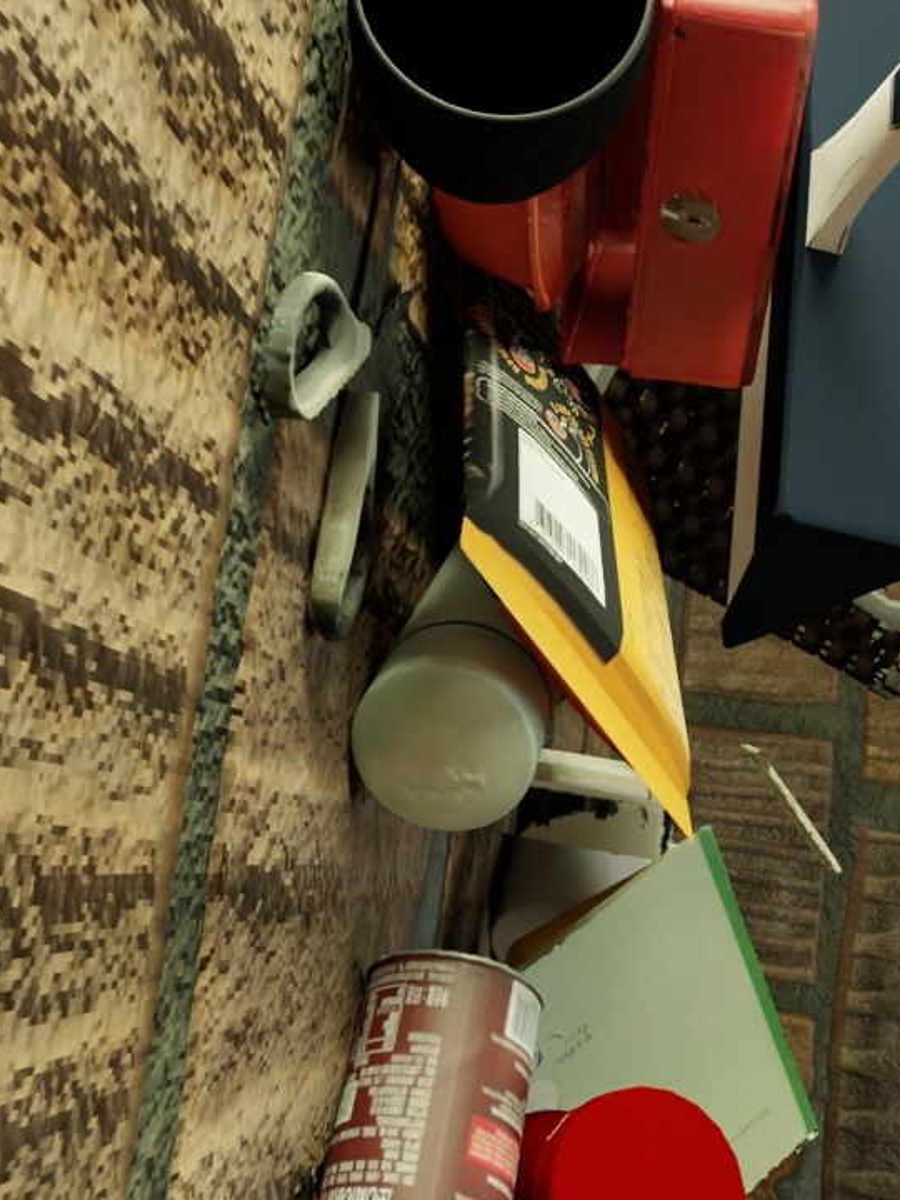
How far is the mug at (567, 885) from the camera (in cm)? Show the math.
Endpoints: (496, 958), (638, 856)
Real span ~ 10.6 cm
Span in the image = sqrt((638 - 496)**2 + (958 - 856)**2) = 175 px
Focal length ~ 1530 px
Distance = focal length * real span / span in the image = 1530 * 10.6 / 175 = 92.7 cm
